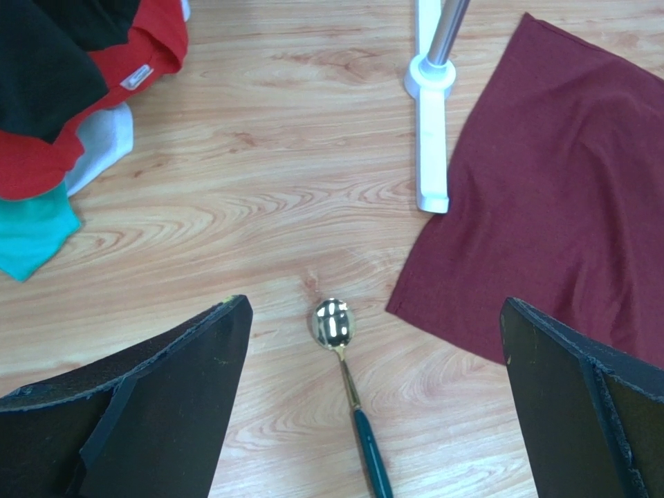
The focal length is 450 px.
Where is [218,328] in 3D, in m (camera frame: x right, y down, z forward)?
(-0.030, 0.021, 0.122)

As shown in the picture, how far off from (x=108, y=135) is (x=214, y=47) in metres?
0.168

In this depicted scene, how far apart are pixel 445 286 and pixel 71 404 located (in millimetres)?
413

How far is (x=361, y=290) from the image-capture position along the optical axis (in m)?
0.444

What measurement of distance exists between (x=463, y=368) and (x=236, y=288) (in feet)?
0.754

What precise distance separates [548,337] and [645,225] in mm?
515

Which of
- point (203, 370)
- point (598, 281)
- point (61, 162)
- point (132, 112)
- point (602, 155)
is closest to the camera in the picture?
point (203, 370)

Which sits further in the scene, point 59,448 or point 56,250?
point 56,250

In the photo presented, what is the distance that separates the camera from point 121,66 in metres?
0.410

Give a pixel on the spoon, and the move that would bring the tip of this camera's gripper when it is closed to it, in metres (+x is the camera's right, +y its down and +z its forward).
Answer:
[333,324], offset (-0.012, 0.047, 0.255)

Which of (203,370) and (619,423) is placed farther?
(203,370)

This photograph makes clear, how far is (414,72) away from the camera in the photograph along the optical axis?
52.2cm

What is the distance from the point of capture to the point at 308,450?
1.267 ft

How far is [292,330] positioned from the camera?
16.68 inches

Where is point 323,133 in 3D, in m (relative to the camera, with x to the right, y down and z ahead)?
(-0.008, -0.129, 0.509)

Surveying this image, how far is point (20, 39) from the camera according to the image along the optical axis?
0.283m

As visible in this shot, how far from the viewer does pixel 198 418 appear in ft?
0.358

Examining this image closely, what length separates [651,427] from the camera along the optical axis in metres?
0.063
